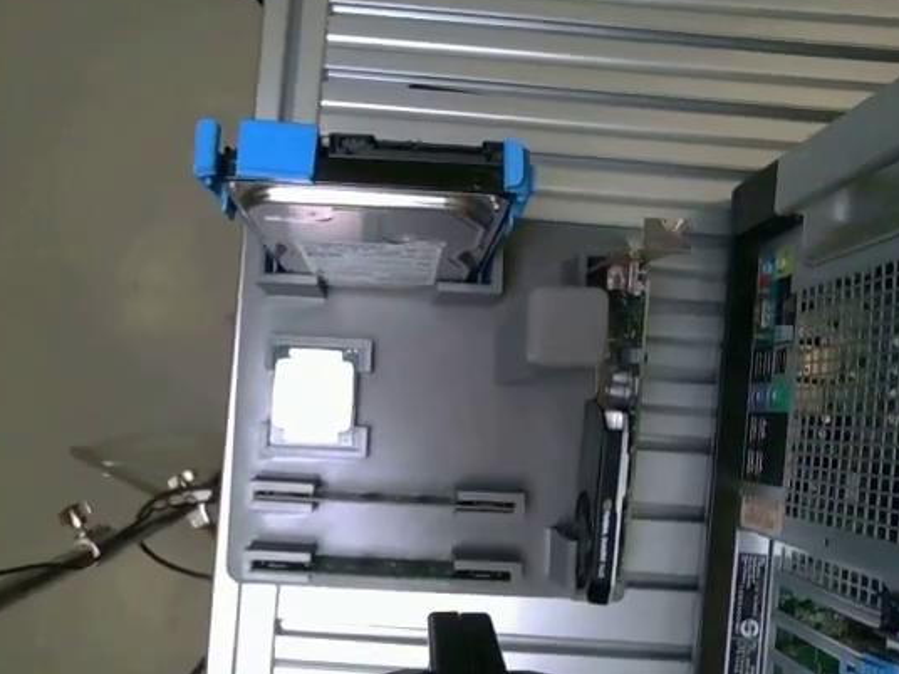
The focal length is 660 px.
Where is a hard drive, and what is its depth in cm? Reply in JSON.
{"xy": [348, 210], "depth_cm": 23.4}
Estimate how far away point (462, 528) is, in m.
0.363
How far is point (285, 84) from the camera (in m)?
0.385
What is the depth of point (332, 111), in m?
0.385
